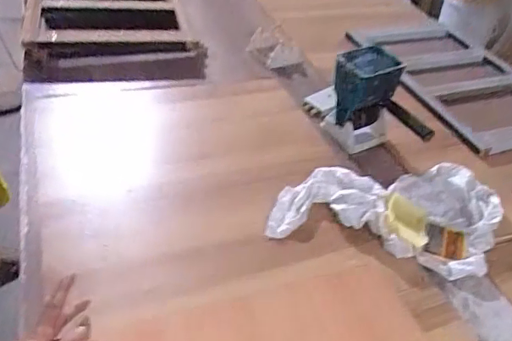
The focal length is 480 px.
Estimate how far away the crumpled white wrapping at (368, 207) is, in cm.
83.7
